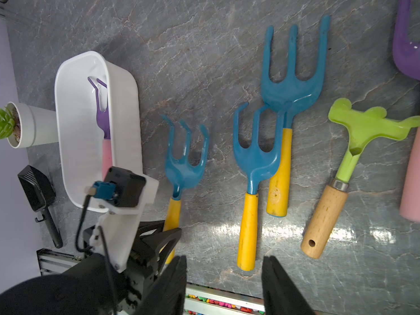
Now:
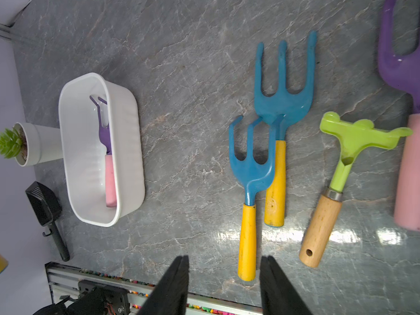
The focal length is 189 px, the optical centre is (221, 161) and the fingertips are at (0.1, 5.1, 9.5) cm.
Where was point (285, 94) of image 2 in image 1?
[294, 81]
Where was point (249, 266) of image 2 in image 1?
[249, 256]
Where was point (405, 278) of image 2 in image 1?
[407, 271]
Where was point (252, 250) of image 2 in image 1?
[252, 240]
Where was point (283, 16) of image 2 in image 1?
out of view
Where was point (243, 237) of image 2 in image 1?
[244, 226]
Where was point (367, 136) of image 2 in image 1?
[377, 126]
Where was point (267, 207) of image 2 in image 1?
[270, 196]
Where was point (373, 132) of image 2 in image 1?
[383, 122]
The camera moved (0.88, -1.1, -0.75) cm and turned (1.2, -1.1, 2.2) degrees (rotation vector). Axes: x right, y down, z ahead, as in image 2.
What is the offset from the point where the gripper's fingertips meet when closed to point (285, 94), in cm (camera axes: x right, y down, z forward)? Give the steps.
In image 1: (294, 81)
Lens distortion: small
With the camera's turn undone = (294, 81) rotated by (-1.2, 1.1, -2.2) degrees = (294, 82)
Parallax in y = 82 − 94 = -12 px
Pixels from centre = 82 − 161 = -79 px
Depth = (focal length × move down − pixels from centre × move ahead) ÷ parallax = (189 × (-1.1) − (-79) × (-0.75)) ÷ (-12) = (-207.9 − 59.25) ÷ (-12) = -267.15 ÷ (-12) = 22.3 cm
Right of the camera ≈ 7.5 cm
Down from the camera ≈ -7.3 cm
Offset = (right, down, depth) − fingertips = (7.5, -7.3, 22.3) − (0.1, 5.1, 9.5) = (7.4, -12.4, 12.8) cm
If I closed now, would that point be between the fingertips? no
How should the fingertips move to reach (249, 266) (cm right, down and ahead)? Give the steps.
In image 1: (249, 256)
Lens distortion: small
With the camera's turn undone = (249, 256) rotated by (-1.2, 1.1, -2.2) degrees = (257, 260)
Parallax in x = 257 − 249 = 8 px, too small to triangulate
Depth ≈ 25.7 cm
Right of the camera ≈ 3.8 cm
Down from the camera ≈ 13.2 cm
Offset = (right, down, depth) − fingertips = (3.8, 13.2, 25.7) − (0.1, 5.1, 9.5) = (3.7, 8.1, 16.2) cm
If I closed now, would that point be between the fingertips? no
